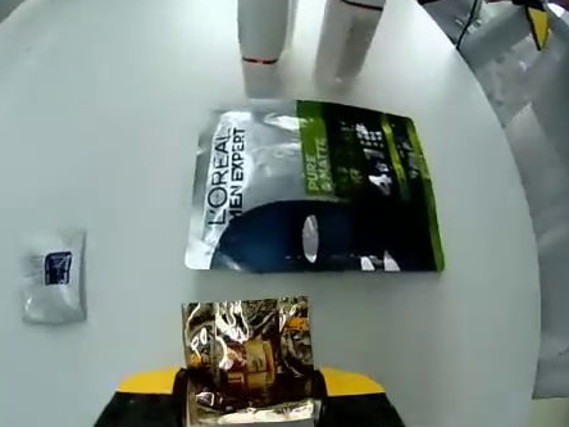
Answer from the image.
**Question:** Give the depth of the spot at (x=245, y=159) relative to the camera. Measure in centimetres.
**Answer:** 15.8 cm

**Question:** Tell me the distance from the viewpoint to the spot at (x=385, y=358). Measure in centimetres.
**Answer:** 13.0 cm

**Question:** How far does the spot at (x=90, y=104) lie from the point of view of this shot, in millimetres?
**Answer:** 172 mm

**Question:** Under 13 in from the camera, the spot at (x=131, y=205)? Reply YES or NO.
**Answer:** YES

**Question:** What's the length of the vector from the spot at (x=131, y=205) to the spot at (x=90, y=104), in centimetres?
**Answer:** 11.7 cm

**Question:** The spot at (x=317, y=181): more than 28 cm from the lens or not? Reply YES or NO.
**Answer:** NO

